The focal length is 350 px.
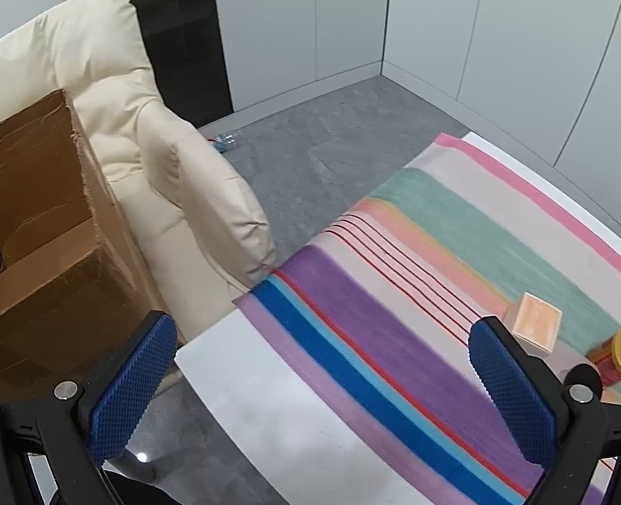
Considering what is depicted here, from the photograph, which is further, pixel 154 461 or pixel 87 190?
pixel 154 461

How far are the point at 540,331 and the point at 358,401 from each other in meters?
0.184

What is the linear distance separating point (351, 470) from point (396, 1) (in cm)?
150.7

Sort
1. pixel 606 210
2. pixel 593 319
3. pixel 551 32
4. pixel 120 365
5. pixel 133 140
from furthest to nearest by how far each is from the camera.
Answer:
pixel 606 210
pixel 551 32
pixel 133 140
pixel 593 319
pixel 120 365

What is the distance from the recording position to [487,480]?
24.3cm

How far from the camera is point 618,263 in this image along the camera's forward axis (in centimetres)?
35.7

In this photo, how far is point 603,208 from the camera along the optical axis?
87.1cm

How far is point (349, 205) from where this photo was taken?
1024 mm

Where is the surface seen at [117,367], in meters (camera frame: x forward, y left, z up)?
(0.078, 0.050, -0.031)

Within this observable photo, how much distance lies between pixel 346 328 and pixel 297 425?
0.107m

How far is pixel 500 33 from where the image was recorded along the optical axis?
0.864 m

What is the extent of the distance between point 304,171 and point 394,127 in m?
0.409

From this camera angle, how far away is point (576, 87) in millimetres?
747

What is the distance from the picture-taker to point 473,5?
877mm

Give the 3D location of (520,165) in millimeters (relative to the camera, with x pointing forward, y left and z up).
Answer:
(465, -328, 129)

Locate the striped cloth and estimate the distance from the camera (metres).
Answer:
[376, 312], 0.348 metres

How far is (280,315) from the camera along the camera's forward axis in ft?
1.145

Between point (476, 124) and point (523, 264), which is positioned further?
point (476, 124)
